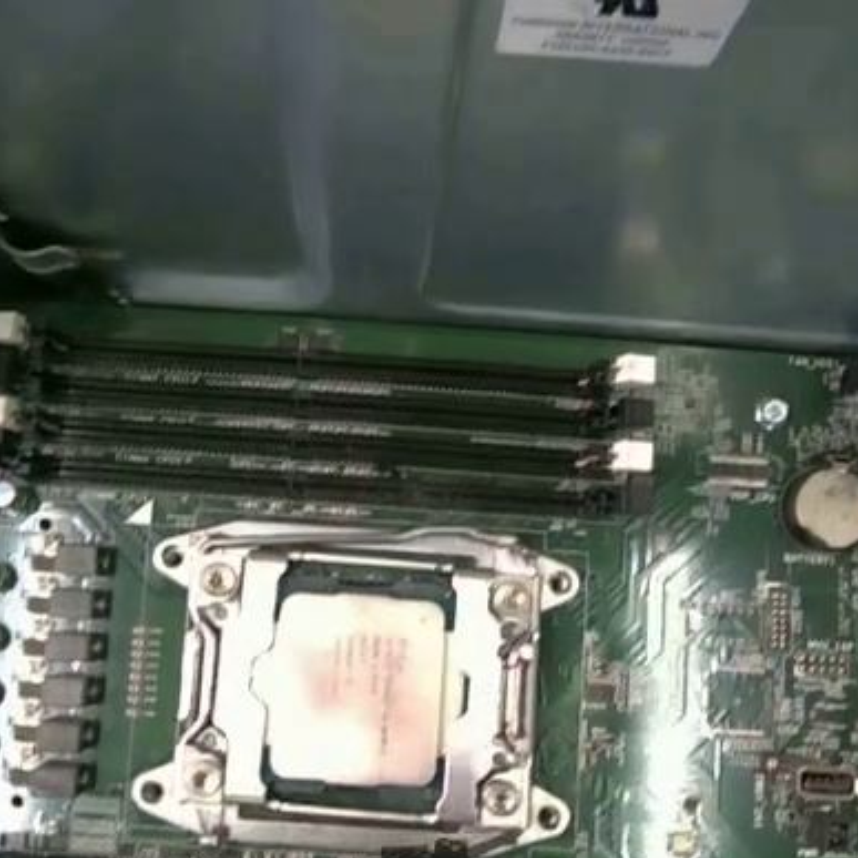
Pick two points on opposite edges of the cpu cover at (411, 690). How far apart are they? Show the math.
Actual size ≈ 8.3 cm
Opposite edges: (183, 680), (535, 696)
Apparent size = √((535 − 183)² + (696 − 680)²) = 352 px
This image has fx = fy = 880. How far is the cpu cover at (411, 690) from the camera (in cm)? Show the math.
Distance from the camera = focal length × actual size / apparent size = 880 × 8.3 / 352 = 20.8 cm
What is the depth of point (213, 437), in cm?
21.4
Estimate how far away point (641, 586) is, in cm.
21.5
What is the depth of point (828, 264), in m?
0.179
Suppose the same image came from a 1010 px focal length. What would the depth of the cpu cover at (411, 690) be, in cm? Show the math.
Distance from the camera = focal length × actual size / apparent size = 1010 × 8.3 / 352 = 23.8 cm
